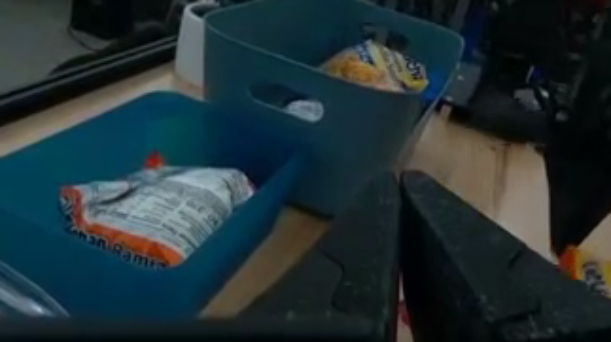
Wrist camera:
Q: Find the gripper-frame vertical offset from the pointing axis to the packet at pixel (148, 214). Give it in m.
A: down by 0.107 metres
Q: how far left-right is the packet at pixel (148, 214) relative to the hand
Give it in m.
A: left by 0.112 metres
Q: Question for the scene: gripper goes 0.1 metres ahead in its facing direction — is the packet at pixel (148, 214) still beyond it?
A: yep
